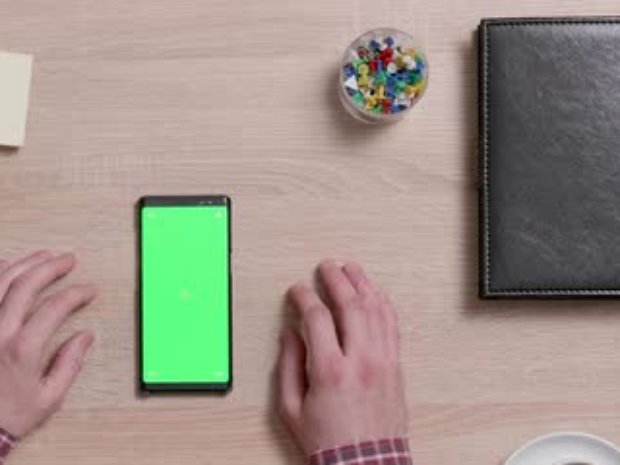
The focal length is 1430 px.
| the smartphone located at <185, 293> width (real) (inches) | 2.9 |
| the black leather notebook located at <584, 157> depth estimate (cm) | 115.2 |
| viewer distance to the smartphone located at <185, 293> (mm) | 1182 |
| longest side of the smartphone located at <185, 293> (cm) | 16.0 |
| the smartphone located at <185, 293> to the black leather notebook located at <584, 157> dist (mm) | 339 |
